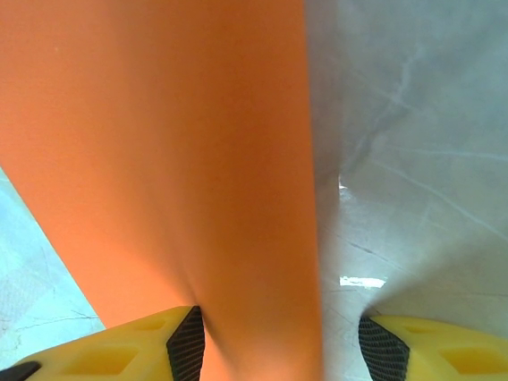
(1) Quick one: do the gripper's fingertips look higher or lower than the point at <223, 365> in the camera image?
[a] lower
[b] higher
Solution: [b] higher
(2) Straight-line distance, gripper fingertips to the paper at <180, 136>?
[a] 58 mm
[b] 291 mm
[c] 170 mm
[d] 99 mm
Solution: [a] 58 mm
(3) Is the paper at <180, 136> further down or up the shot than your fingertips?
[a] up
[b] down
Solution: [a] up
